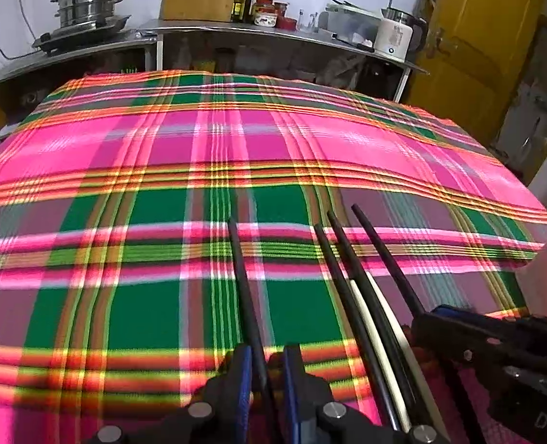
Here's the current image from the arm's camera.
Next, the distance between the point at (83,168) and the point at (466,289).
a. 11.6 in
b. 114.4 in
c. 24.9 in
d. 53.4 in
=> a. 11.6 in
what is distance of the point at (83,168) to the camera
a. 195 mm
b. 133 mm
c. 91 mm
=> a. 195 mm
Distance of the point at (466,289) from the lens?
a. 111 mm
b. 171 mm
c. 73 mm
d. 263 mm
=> b. 171 mm
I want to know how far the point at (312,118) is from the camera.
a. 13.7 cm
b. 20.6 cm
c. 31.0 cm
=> c. 31.0 cm
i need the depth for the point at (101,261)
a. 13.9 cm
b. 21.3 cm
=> a. 13.9 cm
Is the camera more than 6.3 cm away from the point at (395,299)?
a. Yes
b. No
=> a. Yes
